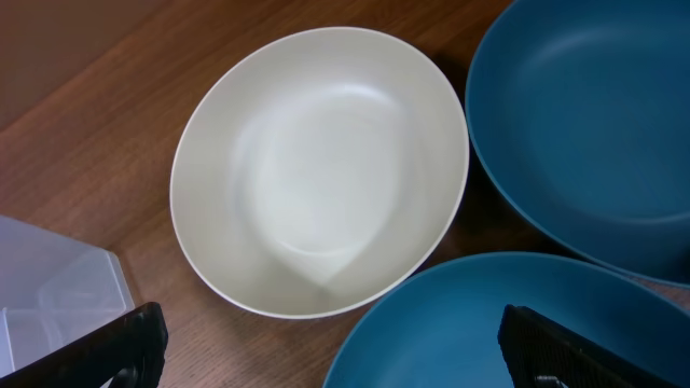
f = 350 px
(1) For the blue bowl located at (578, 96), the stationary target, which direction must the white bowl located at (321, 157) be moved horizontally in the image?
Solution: right
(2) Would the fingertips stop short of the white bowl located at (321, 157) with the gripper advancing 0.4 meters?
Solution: nope
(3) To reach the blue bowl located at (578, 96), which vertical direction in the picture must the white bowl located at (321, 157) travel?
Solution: up
